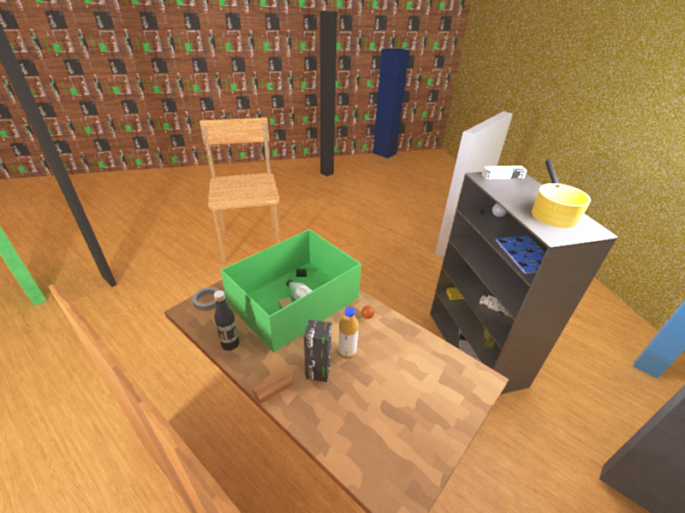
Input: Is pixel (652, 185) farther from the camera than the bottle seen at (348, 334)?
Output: Yes
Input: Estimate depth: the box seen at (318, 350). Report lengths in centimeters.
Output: The distance between the camera and the box seen at (318, 350) comes out to 108 cm.
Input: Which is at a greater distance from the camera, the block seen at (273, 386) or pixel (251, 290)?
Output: Of the pair the block seen at (273, 386) and pixel (251, 290), the one farther out is pixel (251, 290).
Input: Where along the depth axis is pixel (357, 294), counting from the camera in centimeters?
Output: In camera coordinates, pixel (357, 294) has a depth of 146 cm.
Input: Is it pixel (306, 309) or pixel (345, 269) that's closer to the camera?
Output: Between pixel (306, 309) and pixel (345, 269), the one closer to the camera is pixel (306, 309).
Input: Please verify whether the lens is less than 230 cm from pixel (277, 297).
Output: Yes
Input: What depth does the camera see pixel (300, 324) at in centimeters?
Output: From the viewpoint of this photo, pixel (300, 324) is 128 cm away.
